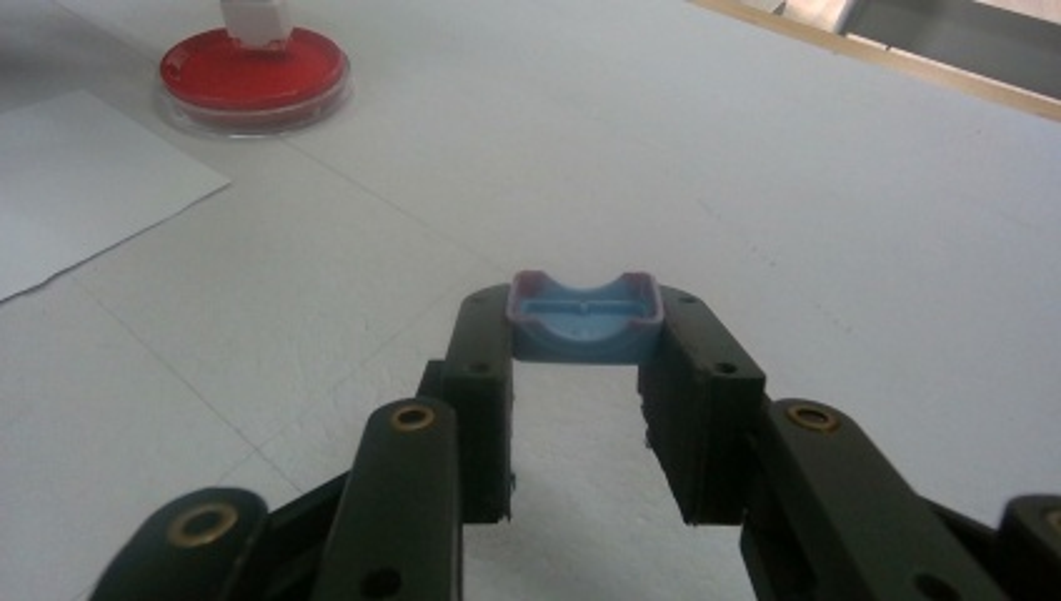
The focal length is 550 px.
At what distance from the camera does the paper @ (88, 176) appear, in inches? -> Roughly 7.9 in from the viewpoint.
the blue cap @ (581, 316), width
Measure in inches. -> I'd say 0.5 in.
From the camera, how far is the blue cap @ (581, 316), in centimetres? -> That's 8.3 cm.
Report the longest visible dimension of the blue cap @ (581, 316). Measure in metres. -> About 0.022 m.
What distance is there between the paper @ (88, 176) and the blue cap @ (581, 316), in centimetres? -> Straight line: 21.4 cm.
